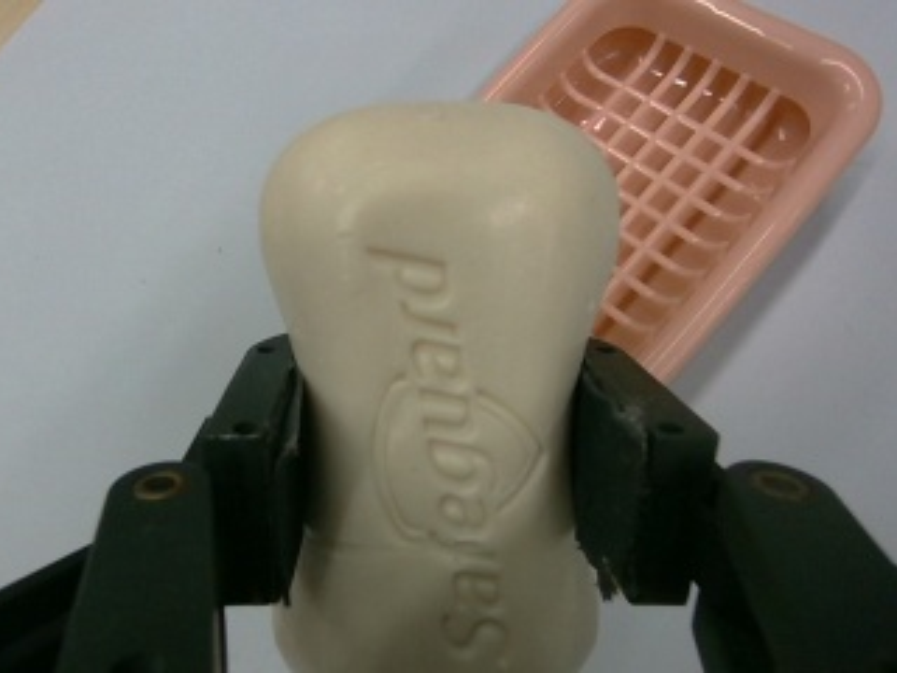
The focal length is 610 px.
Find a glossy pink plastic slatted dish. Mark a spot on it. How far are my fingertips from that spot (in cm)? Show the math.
Where the fingertips would meet: pixel (433, 377), depth ≈ 11.4 cm
Glossy pink plastic slatted dish: pixel (724, 105), depth ≈ 16.8 cm
Forward = object depth - fingertip depth = 16.8 - 11.4 = 5.4 cm
Right of the fingertips ≈ 8.6 cm
Down from the fingertips ≈ -7.2 cm
Distance = sqrt(forward^2 + right^2 + down^2) = sqrt(5.4^2 + 8.6^2 + (-7.2)^2) = 12.4 cm
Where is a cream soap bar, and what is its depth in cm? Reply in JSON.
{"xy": [441, 203], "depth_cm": 7.5}
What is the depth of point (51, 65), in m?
0.26
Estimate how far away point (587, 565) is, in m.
0.09
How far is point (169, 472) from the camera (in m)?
0.07
